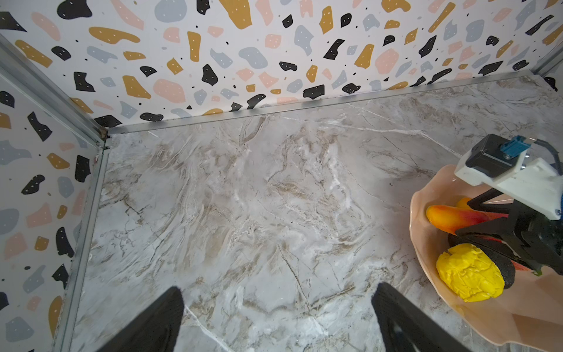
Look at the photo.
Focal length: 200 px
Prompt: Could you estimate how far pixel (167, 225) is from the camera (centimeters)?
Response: about 36.5 centimeters

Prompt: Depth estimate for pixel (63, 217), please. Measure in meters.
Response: about 0.382 meters

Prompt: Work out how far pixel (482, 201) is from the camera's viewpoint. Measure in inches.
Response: about 11.5 inches

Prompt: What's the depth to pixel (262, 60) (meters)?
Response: about 0.411 meters

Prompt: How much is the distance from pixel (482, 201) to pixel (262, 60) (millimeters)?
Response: about 444 millimeters

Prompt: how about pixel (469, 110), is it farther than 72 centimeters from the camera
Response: no

